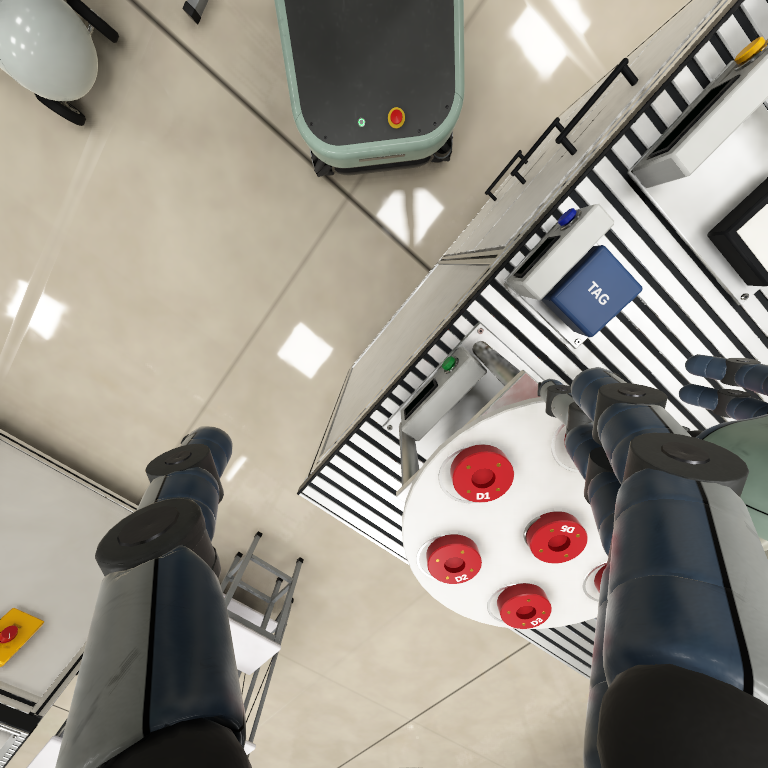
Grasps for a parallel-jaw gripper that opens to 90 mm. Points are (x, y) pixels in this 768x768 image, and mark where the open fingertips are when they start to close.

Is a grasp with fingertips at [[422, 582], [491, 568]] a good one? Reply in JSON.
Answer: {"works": false, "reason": "slips"}

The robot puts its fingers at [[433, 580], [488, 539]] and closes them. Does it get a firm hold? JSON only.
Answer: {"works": true}

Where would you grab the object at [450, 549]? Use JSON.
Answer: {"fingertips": [[416, 561], [488, 549]]}

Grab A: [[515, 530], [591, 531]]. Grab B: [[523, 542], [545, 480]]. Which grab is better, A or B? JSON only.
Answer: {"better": "A", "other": "finger_hits_object"}

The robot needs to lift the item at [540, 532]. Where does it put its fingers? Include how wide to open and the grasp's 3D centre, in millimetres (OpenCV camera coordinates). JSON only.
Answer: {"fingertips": [[517, 549], [589, 517]], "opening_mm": 78, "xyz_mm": [172, 152, 329]}

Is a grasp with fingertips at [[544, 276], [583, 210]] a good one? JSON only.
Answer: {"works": false, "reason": "too_narrow"}

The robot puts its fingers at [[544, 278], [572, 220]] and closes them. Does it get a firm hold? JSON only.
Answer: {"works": false, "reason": "too_narrow"}

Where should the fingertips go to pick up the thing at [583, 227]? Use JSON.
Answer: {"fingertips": [[542, 227], [573, 272]]}

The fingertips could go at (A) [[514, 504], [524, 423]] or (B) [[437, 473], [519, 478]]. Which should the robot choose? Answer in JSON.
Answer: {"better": "B", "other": "slips"}

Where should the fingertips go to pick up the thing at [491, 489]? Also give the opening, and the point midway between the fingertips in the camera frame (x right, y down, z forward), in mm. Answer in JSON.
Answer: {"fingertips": [[441, 484], [519, 455]], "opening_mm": 77, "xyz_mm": [90, 81, 304]}

